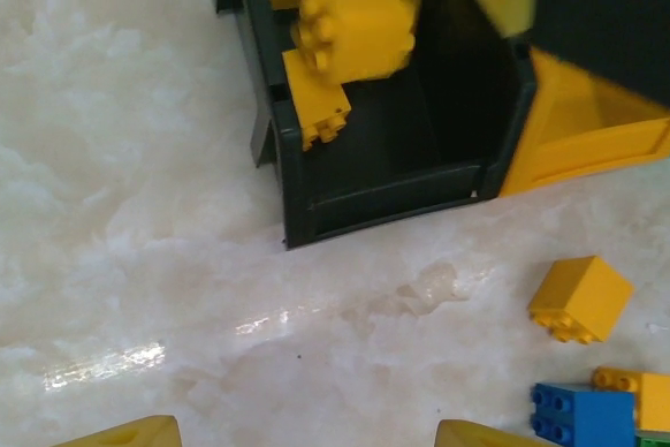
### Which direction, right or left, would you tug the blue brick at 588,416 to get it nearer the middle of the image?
left

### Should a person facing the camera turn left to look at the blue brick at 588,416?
yes

